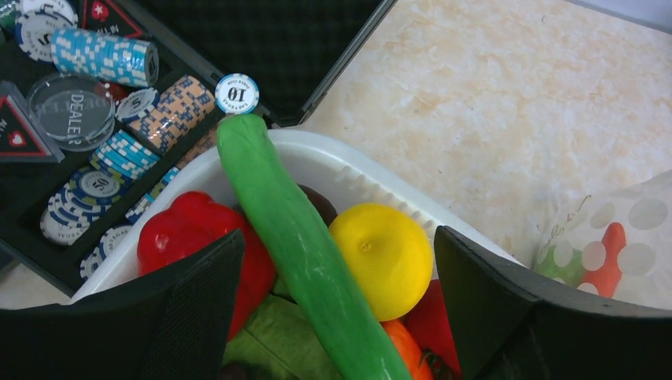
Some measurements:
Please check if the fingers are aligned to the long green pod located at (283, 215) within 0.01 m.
no
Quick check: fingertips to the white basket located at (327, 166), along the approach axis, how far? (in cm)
about 8.2 cm
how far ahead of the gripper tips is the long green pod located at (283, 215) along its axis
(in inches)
about 0.9 in
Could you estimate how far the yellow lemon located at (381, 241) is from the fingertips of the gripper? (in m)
about 0.061 m
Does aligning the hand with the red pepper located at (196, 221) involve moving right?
no
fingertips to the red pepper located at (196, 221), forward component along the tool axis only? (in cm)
about 1.9 cm
